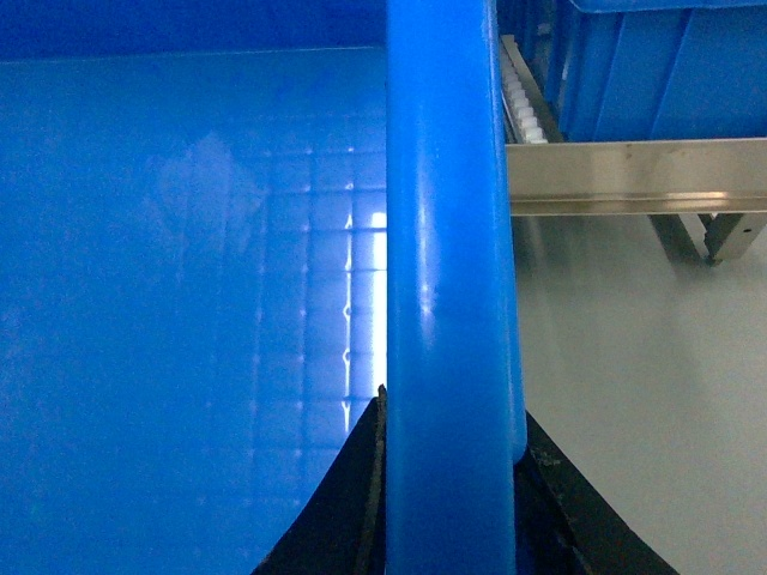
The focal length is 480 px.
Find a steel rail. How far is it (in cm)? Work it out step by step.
Pixel: (635, 175)
Opposite edges: (636, 142), (637, 214)
Apparent size = sqrt((637 - 636)**2 + (214 - 142)**2) = 72 px
Physical size ~ 9.6 cm
Distance from the camera = focal length * physical size / apparent size = 480 * 9.6 / 72 = 64.0 cm
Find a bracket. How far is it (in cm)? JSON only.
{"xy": [711, 235], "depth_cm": 92.3}
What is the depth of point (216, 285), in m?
0.24
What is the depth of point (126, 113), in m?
0.26
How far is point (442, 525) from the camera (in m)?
0.06
